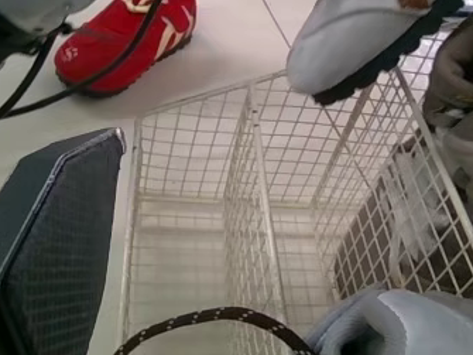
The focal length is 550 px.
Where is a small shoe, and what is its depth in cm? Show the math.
Position in the image: (89, 51)
Edges: (107, 6), (150, 67)
Size in the image = sqrt((150 - 107)**2 + (67 - 6)**2) = 75 px
Actual size ~ 6.9 cm
Depth = focal length * actual size / size in the image = 550 * 6.9 / 75 = 50.6 cm
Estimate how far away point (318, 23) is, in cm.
23.6
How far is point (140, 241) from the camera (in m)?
0.39
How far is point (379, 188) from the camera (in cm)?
33.0
